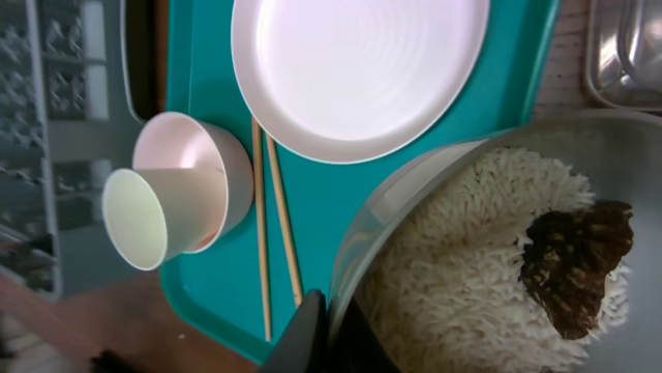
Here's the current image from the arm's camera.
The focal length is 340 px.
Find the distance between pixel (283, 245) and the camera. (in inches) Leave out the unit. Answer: 11.7
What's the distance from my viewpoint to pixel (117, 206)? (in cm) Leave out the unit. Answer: 26.4
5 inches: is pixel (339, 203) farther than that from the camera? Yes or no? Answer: Yes
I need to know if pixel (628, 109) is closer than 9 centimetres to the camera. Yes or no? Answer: No
